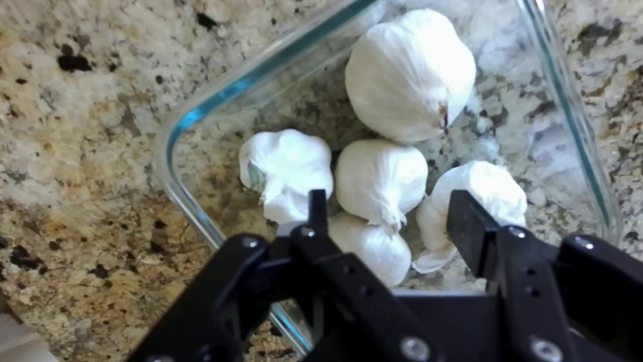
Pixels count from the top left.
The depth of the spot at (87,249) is 24.3 cm.
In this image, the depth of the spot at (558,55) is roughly 19.5 cm.
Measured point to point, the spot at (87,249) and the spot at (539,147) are 29.0 cm apart.
